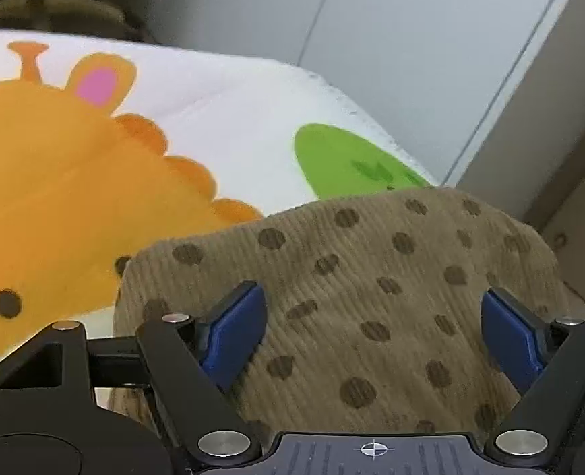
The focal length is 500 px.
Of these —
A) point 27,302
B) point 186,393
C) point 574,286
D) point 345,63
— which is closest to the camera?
point 186,393

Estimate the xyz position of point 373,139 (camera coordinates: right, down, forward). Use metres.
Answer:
(0.066, -0.080, 0.403)

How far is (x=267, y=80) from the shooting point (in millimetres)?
381

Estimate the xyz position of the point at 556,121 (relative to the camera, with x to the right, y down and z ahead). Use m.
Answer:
(0.452, -0.194, 0.760)

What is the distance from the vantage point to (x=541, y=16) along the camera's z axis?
1.673ft

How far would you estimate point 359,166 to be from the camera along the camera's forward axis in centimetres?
34.9

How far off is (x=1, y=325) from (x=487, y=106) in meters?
0.607

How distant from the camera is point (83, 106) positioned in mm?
267

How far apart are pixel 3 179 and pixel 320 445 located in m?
0.220

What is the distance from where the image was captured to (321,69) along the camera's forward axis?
836 mm

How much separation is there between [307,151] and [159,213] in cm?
12.9

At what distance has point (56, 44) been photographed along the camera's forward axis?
0.950 ft

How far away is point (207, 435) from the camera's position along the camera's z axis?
69mm

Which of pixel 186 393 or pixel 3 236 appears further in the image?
pixel 3 236

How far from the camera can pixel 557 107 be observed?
0.714 meters

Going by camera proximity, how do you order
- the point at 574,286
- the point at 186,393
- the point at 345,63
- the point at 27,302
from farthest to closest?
the point at 574,286
the point at 345,63
the point at 27,302
the point at 186,393

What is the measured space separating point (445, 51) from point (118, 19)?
96.4 centimetres

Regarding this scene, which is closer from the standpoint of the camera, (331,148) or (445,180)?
(331,148)

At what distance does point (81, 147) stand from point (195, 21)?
99.3cm

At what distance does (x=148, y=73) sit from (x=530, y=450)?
31.6cm

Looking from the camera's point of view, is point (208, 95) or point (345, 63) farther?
point (345, 63)

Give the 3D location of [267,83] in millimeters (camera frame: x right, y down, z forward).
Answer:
(-21, -119, 377)

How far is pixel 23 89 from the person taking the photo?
254mm
